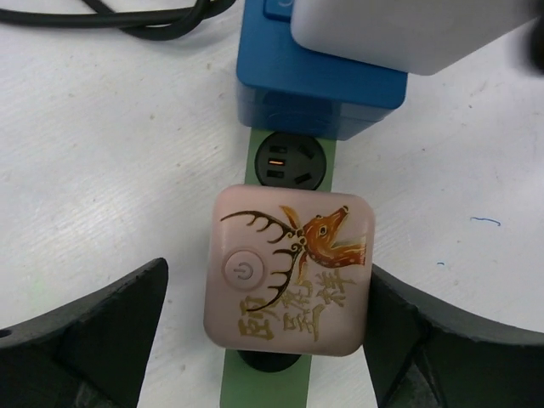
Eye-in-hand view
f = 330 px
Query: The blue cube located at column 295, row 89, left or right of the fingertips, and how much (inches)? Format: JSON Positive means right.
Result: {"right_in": 0.6}
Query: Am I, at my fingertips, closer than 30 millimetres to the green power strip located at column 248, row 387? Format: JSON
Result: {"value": false}
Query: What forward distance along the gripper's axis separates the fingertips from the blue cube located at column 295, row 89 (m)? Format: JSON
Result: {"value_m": 0.022}
